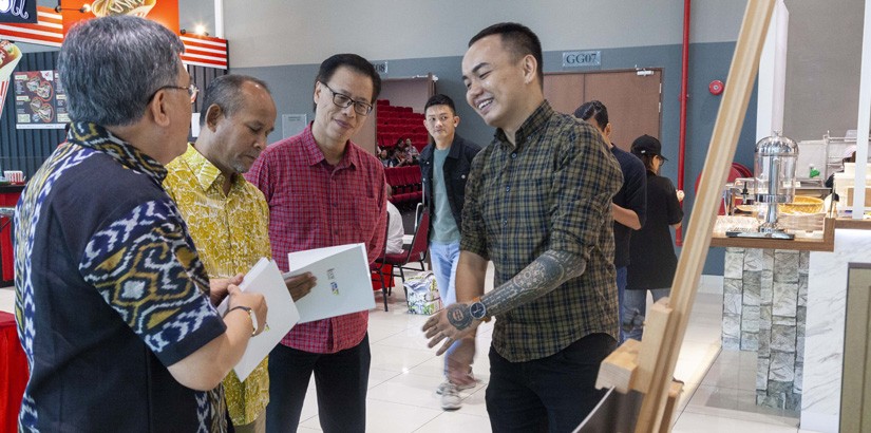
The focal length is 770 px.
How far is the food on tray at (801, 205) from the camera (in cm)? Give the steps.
Edge pixels: (779, 205), (823, 205)
Actual span ≈ 27.8 cm
Apparent span = 823 - 779 = 44 px
Depth = focal length · actual span / apparent span = 770 · 27.8 / 44 = 486.5 cm
